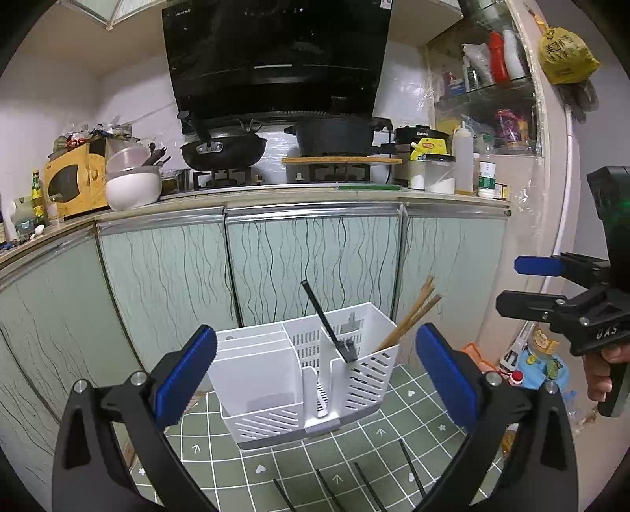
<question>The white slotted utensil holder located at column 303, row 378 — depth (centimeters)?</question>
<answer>25.8 centimeters</answer>
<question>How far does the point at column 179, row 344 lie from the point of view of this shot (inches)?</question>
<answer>26.4 inches</answer>
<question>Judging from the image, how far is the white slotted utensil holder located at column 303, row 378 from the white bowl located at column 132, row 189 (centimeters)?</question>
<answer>63.2 centimeters</answer>
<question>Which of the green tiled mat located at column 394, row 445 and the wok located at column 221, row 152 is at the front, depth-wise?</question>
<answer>the green tiled mat</answer>
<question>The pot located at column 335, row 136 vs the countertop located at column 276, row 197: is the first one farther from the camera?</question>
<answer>yes</answer>
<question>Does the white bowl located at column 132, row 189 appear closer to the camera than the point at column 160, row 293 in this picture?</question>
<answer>yes</answer>
